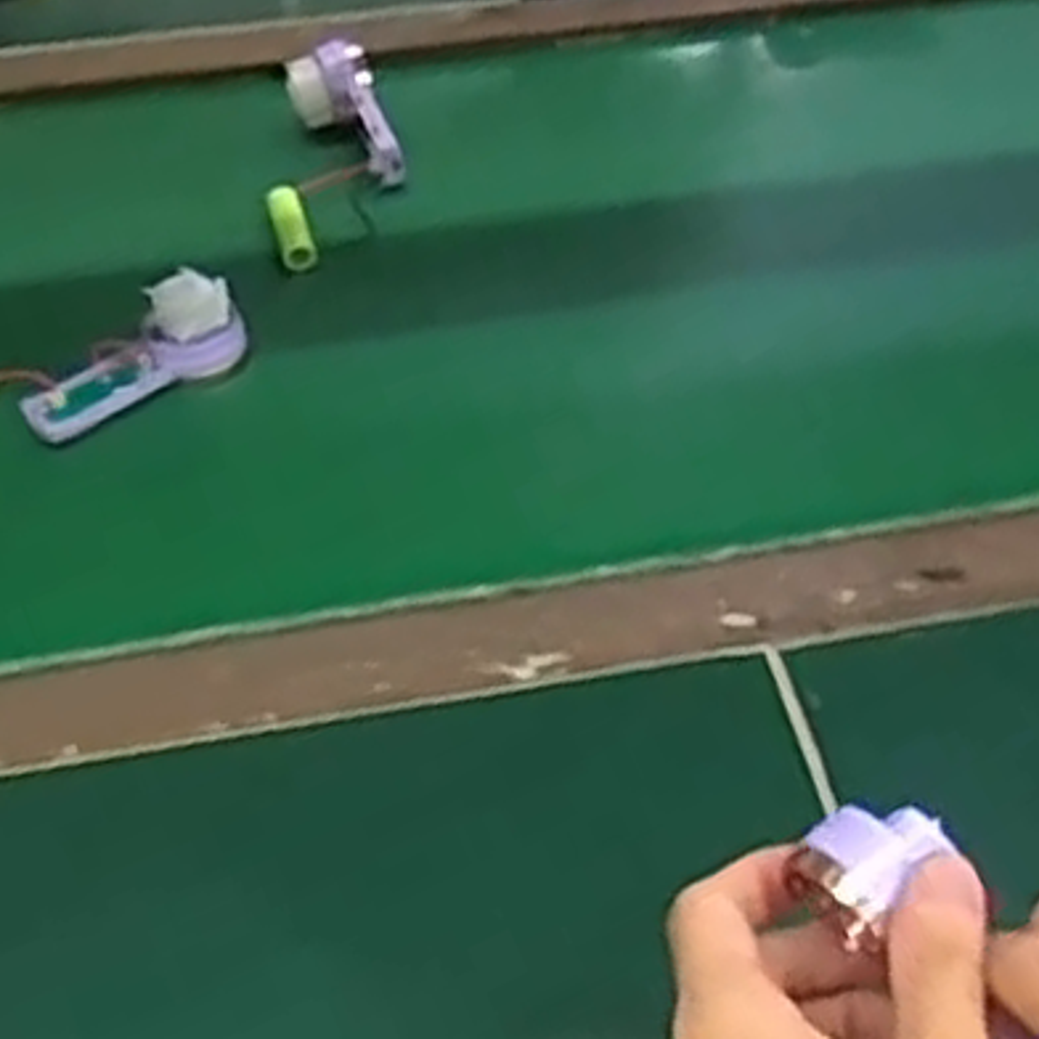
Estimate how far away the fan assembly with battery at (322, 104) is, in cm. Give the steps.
Edge pixels: (316, 46), (316, 264)
True size ≈ 10.1 cm
Size in the image = 264 − 46 = 218 px
Focal length ≈ 1730 px
Distance from the camera = focal length × true size ÷ size in the image = 1730 × 10.1 ÷ 218 = 80.2 cm
